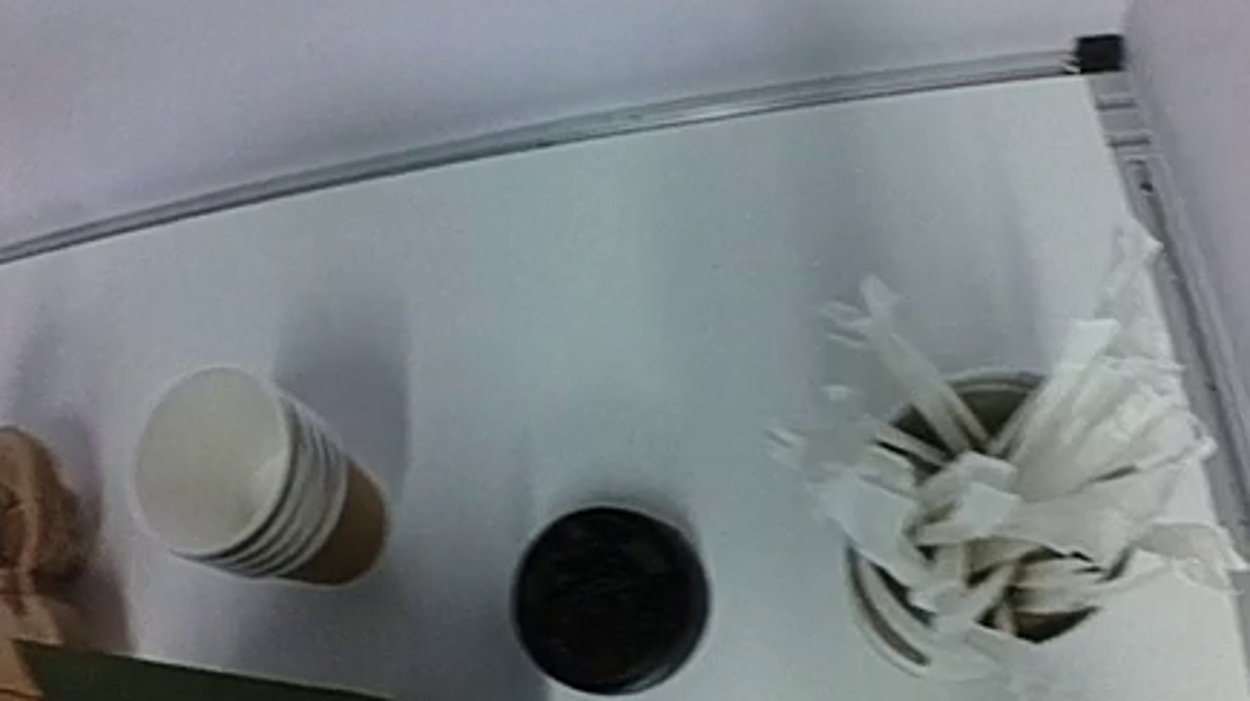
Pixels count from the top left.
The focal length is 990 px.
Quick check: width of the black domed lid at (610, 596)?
About 9 centimetres
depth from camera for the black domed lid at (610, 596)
About 44 centimetres
